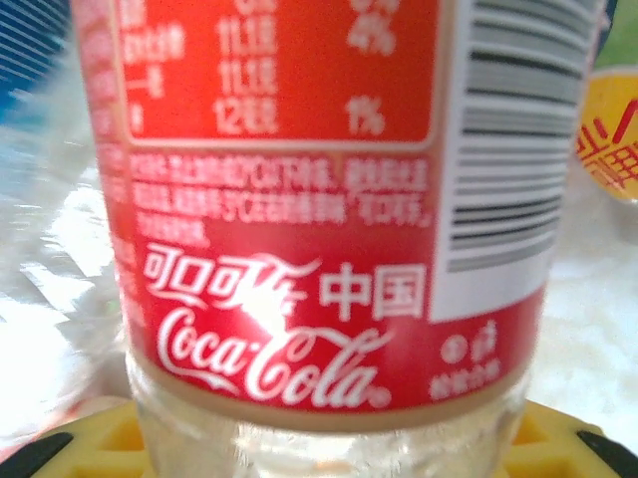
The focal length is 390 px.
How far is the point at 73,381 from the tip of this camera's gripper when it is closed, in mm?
140

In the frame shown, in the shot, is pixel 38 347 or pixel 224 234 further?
pixel 38 347

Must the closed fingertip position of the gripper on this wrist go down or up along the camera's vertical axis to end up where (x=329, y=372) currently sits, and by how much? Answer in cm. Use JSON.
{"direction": "up", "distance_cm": 1.8}

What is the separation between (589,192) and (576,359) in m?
0.069

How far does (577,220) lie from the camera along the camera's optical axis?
0.512 ft

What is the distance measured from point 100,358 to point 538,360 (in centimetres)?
18.9

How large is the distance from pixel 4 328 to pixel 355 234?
0.645 feet

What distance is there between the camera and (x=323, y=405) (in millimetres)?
52

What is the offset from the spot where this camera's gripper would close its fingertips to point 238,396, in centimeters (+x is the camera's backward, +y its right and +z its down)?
(4.1, -1.1, -1.5)

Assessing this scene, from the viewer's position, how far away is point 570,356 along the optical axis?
0.528ft

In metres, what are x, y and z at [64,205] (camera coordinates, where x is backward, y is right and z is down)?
(-0.168, -0.110, -0.016)

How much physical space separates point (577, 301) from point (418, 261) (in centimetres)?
14.4

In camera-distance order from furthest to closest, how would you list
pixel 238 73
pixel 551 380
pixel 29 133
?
pixel 551 380, pixel 29 133, pixel 238 73

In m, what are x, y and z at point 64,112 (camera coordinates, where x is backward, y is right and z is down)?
(-0.164, -0.108, -0.055)

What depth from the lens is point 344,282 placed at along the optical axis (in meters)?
0.049

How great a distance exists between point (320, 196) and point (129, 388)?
0.168m

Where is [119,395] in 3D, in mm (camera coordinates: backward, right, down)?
(-173, -89, 68)

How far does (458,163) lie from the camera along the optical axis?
5.1cm

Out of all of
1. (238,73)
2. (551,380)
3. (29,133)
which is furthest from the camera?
(551,380)

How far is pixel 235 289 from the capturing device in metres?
0.050

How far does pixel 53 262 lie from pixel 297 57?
17.3cm

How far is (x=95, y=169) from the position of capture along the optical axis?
0.544 ft

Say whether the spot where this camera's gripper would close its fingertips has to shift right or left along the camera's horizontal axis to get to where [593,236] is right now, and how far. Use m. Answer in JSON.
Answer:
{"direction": "right", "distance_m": 0.110}

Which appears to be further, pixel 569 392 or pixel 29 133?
pixel 569 392

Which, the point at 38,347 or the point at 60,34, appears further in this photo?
the point at 38,347

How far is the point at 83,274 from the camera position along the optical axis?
0.170m

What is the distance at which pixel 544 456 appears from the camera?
0.189ft
